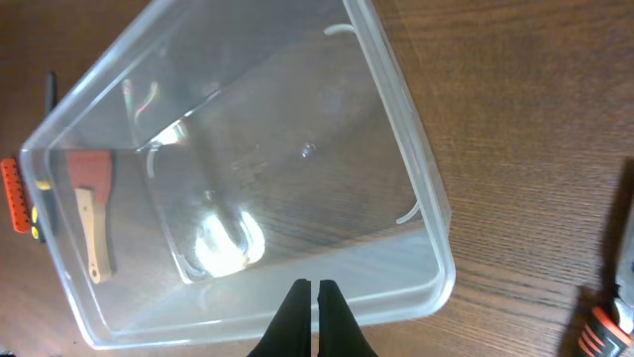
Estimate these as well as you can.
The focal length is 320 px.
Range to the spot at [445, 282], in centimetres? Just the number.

12.4

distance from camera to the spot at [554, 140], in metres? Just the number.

0.180

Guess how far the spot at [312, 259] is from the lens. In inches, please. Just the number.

10.6

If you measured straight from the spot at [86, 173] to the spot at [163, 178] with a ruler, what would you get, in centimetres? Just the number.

15.1

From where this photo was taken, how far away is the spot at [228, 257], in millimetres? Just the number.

318

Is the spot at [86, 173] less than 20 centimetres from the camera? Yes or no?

No.

